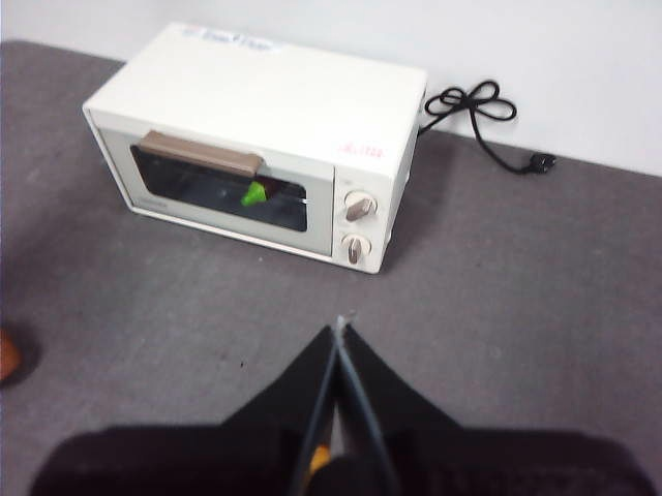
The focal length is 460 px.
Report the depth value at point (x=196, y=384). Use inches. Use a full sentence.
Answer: The z-distance from the camera to point (x=196, y=384) is 21.0 inches.
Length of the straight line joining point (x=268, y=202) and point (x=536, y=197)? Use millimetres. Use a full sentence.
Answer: The estimated distance from point (x=536, y=197) to point (x=268, y=202) is 447 millimetres.
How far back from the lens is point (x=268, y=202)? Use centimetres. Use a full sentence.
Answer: The range from the camera to point (x=268, y=202) is 56.8 centimetres.
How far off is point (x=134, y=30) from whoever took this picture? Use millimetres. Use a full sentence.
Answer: The estimated depth of point (x=134, y=30) from the camera is 888 millimetres.
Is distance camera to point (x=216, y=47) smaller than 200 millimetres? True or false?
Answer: false
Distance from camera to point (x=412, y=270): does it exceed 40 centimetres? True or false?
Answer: true
